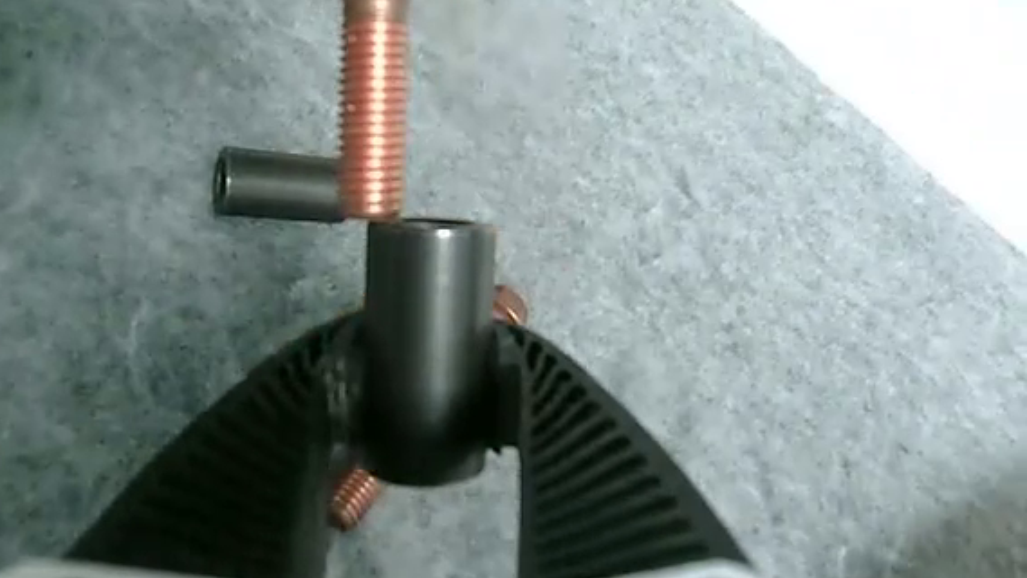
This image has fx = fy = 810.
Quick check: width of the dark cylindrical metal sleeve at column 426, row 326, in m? 0.017m
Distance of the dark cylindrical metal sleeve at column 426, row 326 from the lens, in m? 0.109m
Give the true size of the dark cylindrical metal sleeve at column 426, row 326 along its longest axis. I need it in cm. 3.6cm
